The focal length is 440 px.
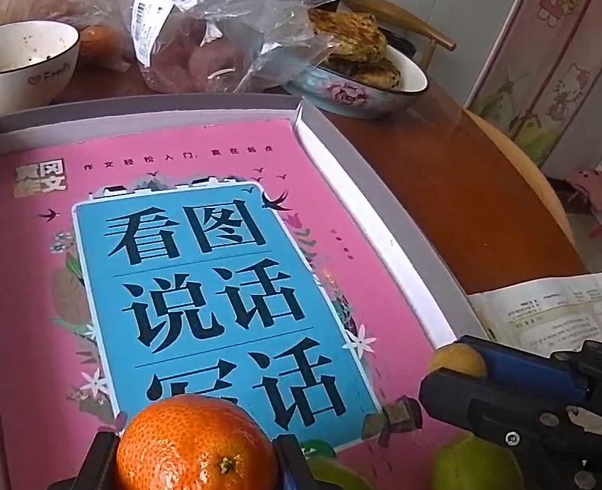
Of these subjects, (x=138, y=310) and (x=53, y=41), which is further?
(x=53, y=41)

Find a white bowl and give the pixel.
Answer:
[6, 65]

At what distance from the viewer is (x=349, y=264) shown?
0.251 metres

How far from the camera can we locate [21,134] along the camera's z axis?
232 mm

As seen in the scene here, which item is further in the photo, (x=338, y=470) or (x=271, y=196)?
(x=271, y=196)

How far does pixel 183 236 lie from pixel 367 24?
1.129 feet

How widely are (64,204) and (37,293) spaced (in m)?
0.064

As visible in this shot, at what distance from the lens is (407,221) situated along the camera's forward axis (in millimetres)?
253

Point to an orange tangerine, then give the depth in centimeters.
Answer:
[194, 472], 8.1 centimeters

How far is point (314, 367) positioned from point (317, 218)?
103 millimetres

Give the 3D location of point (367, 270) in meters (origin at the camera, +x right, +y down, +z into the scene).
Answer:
(0.039, 0.014, 0.253)

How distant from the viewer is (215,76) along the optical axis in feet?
1.124

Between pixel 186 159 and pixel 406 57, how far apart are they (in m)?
0.323

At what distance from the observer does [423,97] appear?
21.19 inches

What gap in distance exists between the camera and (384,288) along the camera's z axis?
0.813ft

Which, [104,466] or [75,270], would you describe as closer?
[104,466]

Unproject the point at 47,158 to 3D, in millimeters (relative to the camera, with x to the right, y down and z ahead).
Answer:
(-154, -61, 240)

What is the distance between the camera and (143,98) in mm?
266

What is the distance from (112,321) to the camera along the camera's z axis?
18.0 centimetres
